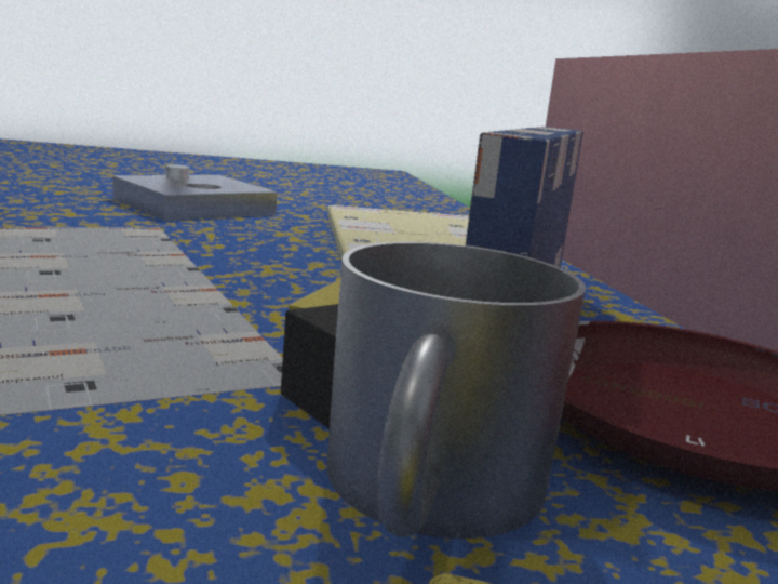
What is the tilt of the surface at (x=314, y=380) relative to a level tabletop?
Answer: 90°
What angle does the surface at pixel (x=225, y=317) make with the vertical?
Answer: 90°
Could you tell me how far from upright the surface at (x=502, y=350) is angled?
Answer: 1°
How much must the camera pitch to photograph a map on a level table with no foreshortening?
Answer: 75°
